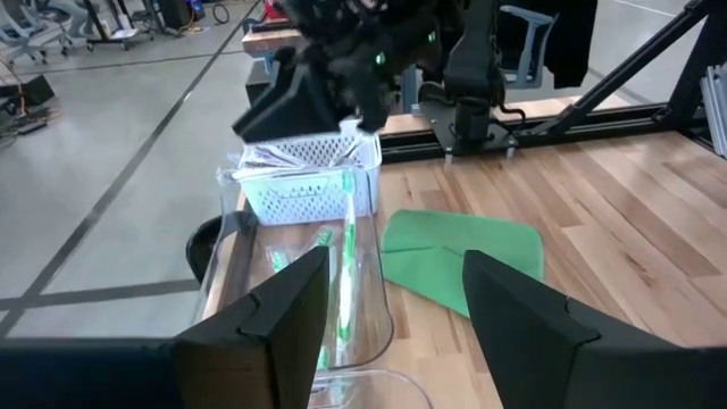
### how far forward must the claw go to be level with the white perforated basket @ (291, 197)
Roughly 37 cm.

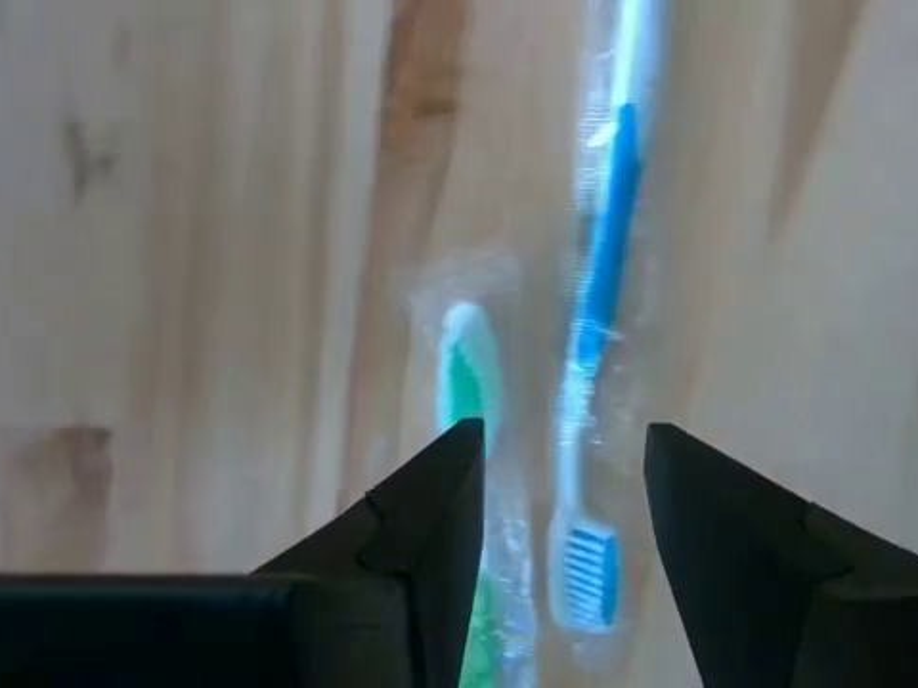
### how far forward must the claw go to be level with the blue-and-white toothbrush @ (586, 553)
Roughly 4 cm.

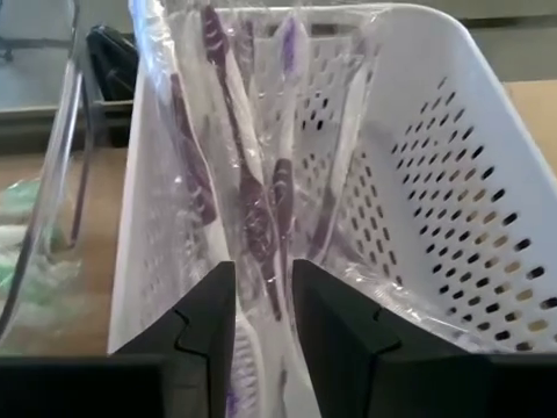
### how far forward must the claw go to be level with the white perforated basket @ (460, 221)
Roughly 6 cm.

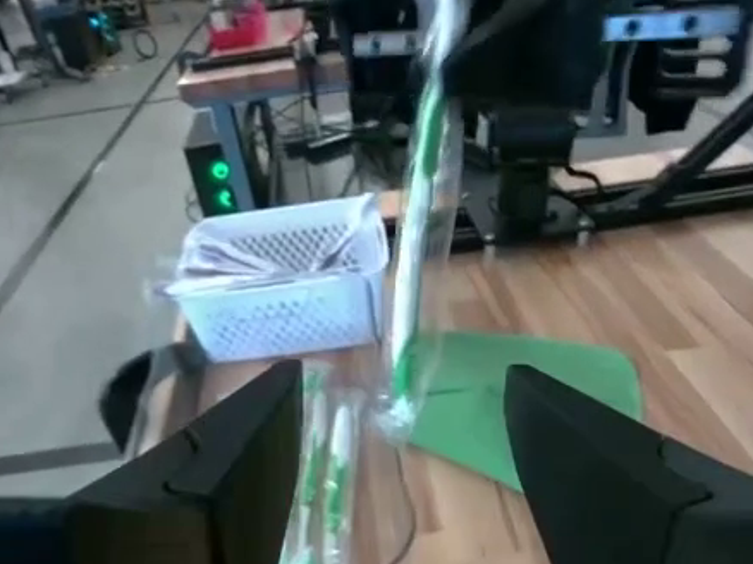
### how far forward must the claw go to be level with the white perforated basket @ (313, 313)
Roughly 36 cm.

